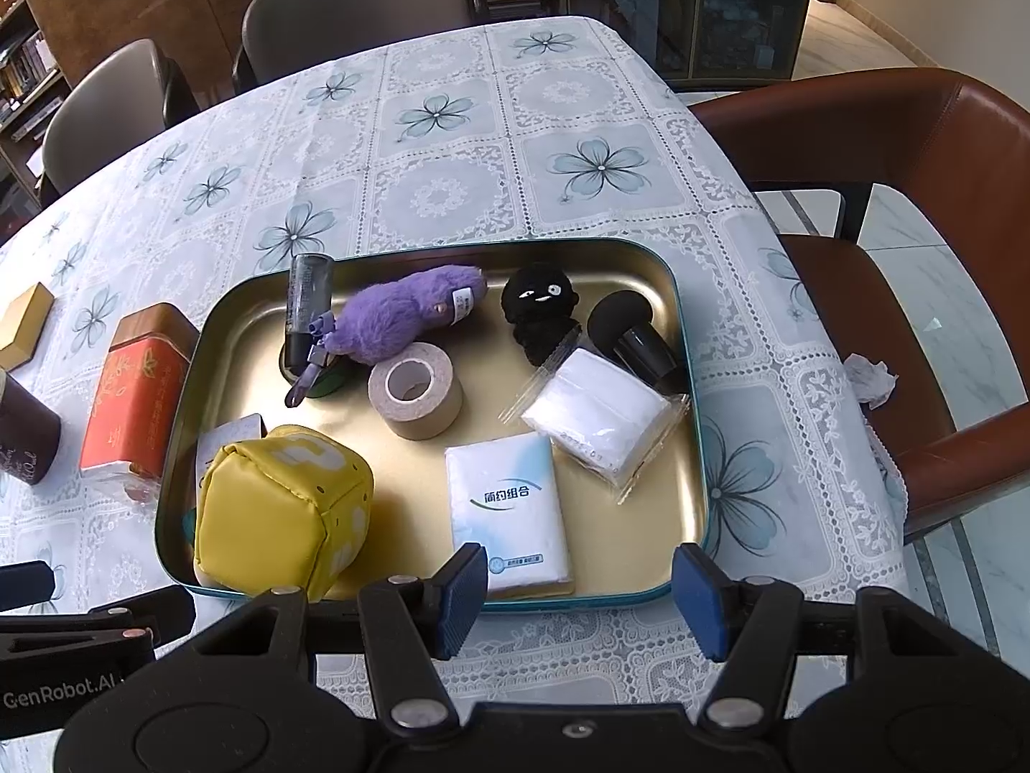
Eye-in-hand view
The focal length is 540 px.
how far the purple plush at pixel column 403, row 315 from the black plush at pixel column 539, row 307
approx 76 millimetres
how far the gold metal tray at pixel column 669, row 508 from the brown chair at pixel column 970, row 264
approx 638 millimetres
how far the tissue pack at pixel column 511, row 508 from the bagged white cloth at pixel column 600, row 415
approx 65 millimetres
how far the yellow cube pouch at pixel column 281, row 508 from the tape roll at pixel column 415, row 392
approx 124 millimetres
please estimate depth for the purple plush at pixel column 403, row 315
Somewhere near 281 millimetres.
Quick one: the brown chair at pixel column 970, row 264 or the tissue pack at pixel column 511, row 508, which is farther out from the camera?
It would be the brown chair.
